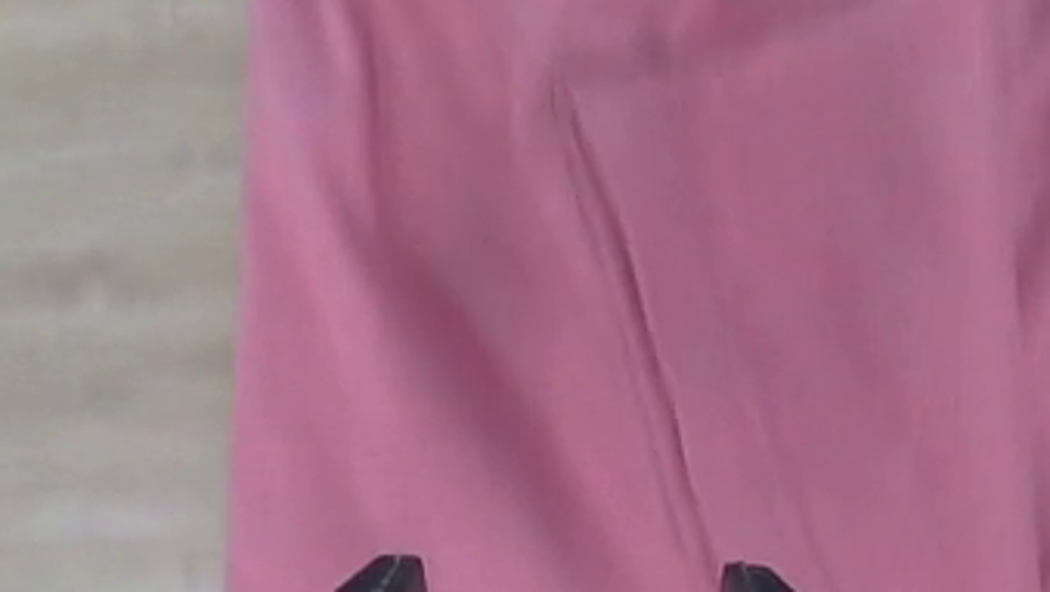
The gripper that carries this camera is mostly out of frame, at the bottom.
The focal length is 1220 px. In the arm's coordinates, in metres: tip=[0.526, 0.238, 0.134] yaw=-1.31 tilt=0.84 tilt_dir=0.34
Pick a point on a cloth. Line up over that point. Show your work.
Cloth: pixel (958, 209)
Spot straight below the gripper: (621, 507)
Gap right in the picture: about 0.069 m
Gap up in the picture: about 0.062 m
Picture right, in the arm's axes = (cos(yaw), sin(yaw)) = (cos(-1.31), sin(-1.31)) = (0.258, -0.966)
Picture up, in the arm's axes = (-sin(yaw), cos(yaw)) = (0.966, 0.258)
Move = gap right * picture right + gap up * picture up = 0.069 * (0.258, -0.966) + 0.062 * (0.966, 0.258) = (0.078, -0.051) m
New position = tip + move = (0.526, 0.238) + (0.078, -0.051) = (0.604, 0.187) m
Distance to move = sqrt(0.078^2 + (-0.051)^2) = 0.093 m
Already lined up (within 0.02 m)? 0.093 >= 0.02, so no
